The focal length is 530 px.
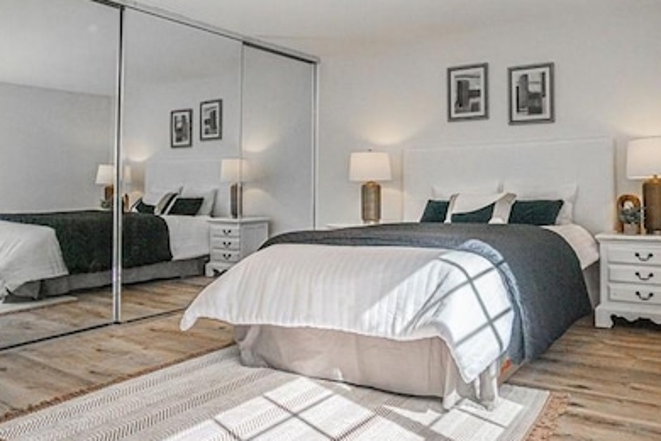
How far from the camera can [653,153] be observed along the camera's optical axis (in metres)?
3.33

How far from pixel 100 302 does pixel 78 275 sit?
0.24 metres

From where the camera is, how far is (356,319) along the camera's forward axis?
93.8 inches

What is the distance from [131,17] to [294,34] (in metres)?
1.35

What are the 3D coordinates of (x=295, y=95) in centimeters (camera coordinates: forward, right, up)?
(541, -32, 125)

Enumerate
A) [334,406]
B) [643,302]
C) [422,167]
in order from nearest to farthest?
1. [334,406]
2. [643,302]
3. [422,167]

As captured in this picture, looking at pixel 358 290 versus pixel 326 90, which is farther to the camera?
pixel 326 90

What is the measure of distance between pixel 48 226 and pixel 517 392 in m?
3.08

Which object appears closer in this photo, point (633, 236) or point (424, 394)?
point (424, 394)

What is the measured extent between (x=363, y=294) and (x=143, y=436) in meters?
1.00

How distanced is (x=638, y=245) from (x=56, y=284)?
385 cm

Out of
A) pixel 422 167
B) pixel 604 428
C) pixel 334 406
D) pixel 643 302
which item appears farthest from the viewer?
pixel 422 167

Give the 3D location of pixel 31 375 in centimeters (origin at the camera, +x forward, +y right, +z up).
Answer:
(306, -151, -79)

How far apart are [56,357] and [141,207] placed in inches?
46.6

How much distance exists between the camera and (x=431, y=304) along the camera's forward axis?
219cm

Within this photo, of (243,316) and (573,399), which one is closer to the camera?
(573,399)

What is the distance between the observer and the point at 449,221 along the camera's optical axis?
4.13 m

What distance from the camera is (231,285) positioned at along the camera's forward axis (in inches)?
112

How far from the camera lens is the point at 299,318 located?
8.42 feet

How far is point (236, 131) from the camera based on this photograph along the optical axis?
4.75 metres

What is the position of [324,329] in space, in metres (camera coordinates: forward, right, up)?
(2.64, -0.01, -0.53)

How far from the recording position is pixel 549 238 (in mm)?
3159

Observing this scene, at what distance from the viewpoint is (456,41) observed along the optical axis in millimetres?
4615
